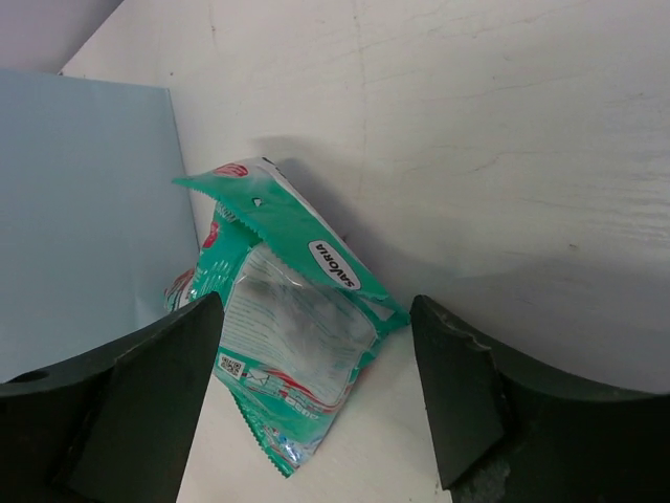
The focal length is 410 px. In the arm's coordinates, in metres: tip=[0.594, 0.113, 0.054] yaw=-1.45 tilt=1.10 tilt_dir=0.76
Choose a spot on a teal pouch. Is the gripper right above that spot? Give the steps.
Teal pouch: pixel (310, 316)
Spot straight below the gripper: (318, 303)
Error right in the image ≈ 0.001 m
Error up in the image ≈ -0.004 m
Image right, in the arm's axes = (cos(yaw), sin(yaw)) = (cos(-1.45), sin(-1.45)) = (0.121, -0.993)
Image up, in the arm's axes = (-sin(yaw), cos(yaw)) = (0.993, 0.121)
Move = error right × image right + error up × image up = 0.001 × (0.121, -0.993) + (-0.004) × (0.993, 0.121) = (-0.004, -0.001) m
Goal = tip + move = (0.594, 0.113) + (-0.004, -0.001) = (0.590, 0.112) m
Length of the move = √((-0.004)² + (-0.001)²) = 0.004 m
Lined up (within 0.02 m)? 0.004 < 0.02, so yes
